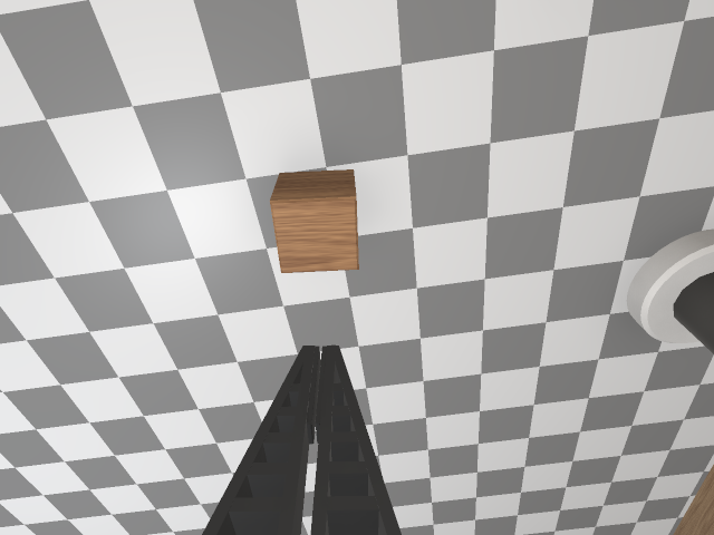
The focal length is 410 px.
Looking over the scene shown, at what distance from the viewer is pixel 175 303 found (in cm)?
29.7

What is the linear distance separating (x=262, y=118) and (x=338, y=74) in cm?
4.9

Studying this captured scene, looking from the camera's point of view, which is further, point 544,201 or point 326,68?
point 544,201

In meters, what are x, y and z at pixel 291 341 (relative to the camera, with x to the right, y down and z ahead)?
(-0.051, 0.058, 0.321)

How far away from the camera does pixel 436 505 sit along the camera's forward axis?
460 millimetres

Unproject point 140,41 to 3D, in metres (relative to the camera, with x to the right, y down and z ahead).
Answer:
(-0.110, -0.115, 0.208)

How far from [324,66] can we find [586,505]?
0.539 metres

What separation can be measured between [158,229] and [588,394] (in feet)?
1.239

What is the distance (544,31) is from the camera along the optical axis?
213 millimetres

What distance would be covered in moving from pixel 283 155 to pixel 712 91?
0.811 ft

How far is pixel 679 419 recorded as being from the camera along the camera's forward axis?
39.4 cm

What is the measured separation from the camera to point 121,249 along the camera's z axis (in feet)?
0.890

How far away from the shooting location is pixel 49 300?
0.291 meters

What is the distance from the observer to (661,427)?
399mm

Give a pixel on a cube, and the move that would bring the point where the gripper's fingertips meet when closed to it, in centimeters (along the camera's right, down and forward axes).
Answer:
(316, 221), offset (-1.2, -4.9, 10.1)

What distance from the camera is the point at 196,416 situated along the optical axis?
0.363m

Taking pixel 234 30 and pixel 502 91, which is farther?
pixel 502 91

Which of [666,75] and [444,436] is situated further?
[444,436]
